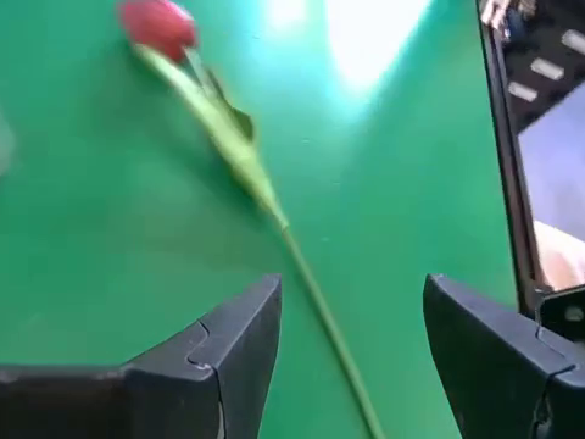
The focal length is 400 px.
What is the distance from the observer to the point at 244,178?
201 millimetres

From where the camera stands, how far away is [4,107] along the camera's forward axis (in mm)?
193

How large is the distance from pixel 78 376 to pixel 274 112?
0.228 metres

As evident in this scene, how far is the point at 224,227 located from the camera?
0.203m

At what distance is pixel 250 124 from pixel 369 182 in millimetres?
85

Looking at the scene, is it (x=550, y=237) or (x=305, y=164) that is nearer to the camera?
(x=305, y=164)

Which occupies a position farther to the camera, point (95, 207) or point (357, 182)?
point (357, 182)

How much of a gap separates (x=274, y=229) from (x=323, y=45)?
0.164 meters

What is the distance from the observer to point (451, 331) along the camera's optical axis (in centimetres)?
8.1

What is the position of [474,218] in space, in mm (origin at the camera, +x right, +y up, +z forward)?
(125, 0, 267)

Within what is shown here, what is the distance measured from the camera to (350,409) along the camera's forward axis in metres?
0.182

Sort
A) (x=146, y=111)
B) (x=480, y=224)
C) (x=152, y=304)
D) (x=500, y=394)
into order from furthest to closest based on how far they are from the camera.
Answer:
(x=480, y=224) > (x=146, y=111) > (x=152, y=304) > (x=500, y=394)

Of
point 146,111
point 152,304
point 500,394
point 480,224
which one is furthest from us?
point 480,224

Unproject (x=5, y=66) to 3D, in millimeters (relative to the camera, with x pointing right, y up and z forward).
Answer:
(-145, 77, 203)

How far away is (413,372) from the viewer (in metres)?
0.200

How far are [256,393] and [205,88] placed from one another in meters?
0.179

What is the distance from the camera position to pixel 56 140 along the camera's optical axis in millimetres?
194

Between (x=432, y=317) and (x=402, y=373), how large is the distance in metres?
0.121

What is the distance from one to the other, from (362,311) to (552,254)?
0.173 m

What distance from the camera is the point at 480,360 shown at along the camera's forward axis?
70mm

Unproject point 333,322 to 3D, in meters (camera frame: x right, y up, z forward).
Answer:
(0.021, -0.052, 0.198)

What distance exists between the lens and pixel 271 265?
20.2 centimetres
